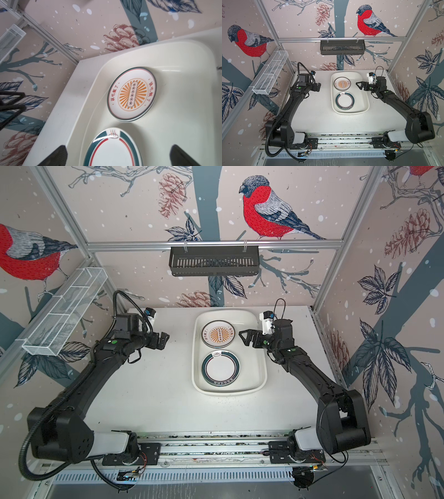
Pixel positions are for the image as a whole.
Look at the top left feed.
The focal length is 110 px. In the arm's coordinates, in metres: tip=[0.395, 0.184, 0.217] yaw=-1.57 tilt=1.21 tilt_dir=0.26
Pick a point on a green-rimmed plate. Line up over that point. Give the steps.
Green-rimmed plate: pixel (111, 161)
Going straight down, the gripper lands at: (168, 165)
Gap right in the image ≈ -0.144 m
Gap up in the image ≈ 0.014 m
Image right, in the arm's axes = (cos(yaw), sin(yaw)) = (cos(-1.57), sin(-1.57)) = (0.001, -1.000)
Image up, in the arm's axes = (-sin(yaw), cos(yaw)) = (1.000, 0.001)
Move = gap right × image right + gap up × image up = -0.144 × (0.001, -1.000) + 0.014 × (1.000, 0.001) = (0.014, 0.144) m
Target = tip + move = (0.395, 0.184) + (0.014, 0.144) = (0.409, 0.328) m
Distance to move = √(0.014² + 0.144²) = 0.145 m
Lined up before moving (within 0.02 m)? 0.145 ≥ 0.02, so no
